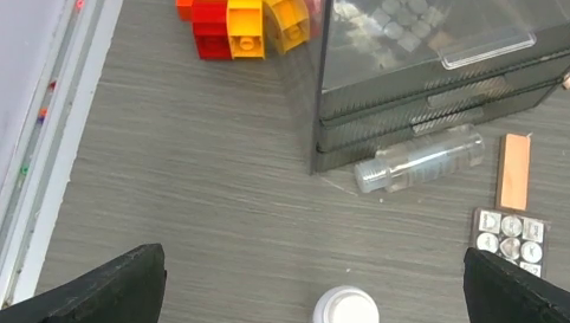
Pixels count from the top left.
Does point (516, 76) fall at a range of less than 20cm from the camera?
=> no
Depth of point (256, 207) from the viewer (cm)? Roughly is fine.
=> roughly 48cm
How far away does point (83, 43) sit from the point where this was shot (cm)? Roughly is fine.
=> roughly 54cm
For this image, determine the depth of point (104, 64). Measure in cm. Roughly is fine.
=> roughly 53cm
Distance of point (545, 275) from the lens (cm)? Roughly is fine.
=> roughly 45cm
